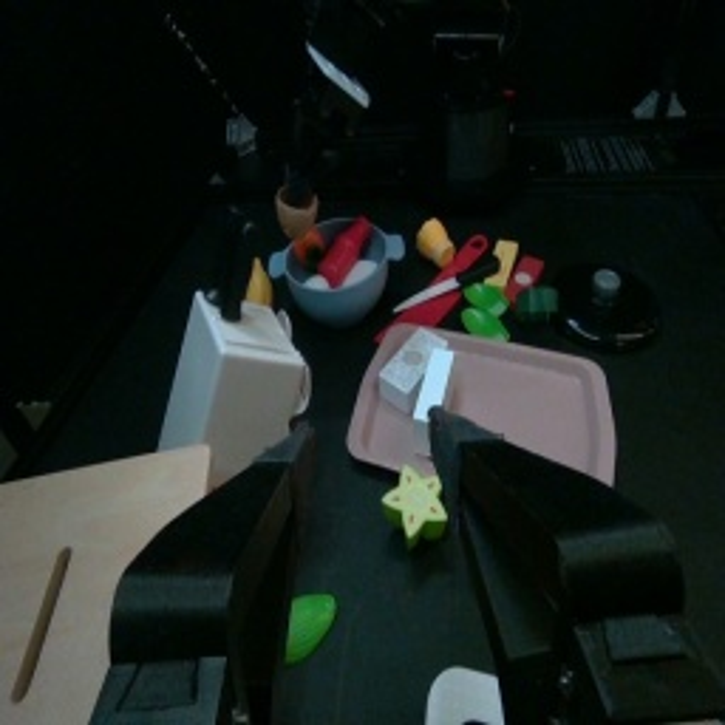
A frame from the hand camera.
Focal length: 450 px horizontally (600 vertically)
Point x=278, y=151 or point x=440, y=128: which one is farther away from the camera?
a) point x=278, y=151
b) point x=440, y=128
a
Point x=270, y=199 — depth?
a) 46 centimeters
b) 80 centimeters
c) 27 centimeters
b
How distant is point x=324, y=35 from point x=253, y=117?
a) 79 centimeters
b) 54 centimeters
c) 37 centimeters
b
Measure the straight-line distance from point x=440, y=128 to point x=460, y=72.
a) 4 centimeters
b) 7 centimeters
b
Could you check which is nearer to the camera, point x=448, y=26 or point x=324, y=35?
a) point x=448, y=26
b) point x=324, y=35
b
